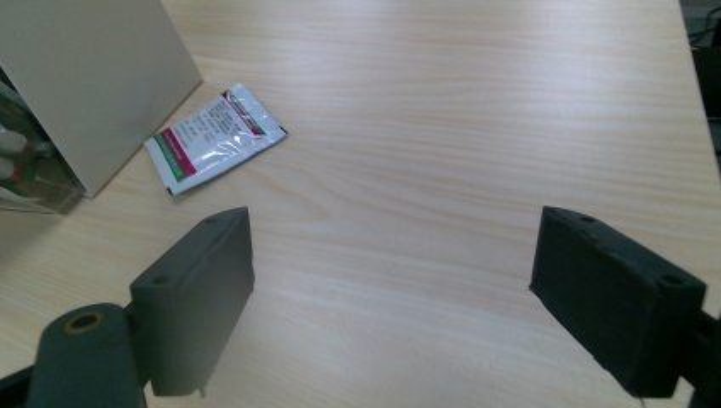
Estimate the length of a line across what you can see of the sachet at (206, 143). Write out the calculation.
Actual size: about 8.3 cm
Endpoints: (159, 173), (264, 108)
Size in pixels = sqrt((264 - 159)^2 + (173 - 108)^2) = 123 px
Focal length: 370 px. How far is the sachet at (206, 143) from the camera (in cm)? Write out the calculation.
Depth = focal length * actual size / size in pixels = 370 * 8.3 / 123 = 25.0 cm
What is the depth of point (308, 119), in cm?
25.7
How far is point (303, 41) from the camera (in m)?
0.32
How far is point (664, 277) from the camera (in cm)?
6.5
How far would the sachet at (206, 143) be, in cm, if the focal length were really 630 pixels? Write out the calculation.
Depth = focal length * actual size / size in pixels = 630 * 8.3 / 123 = 42.5 cm
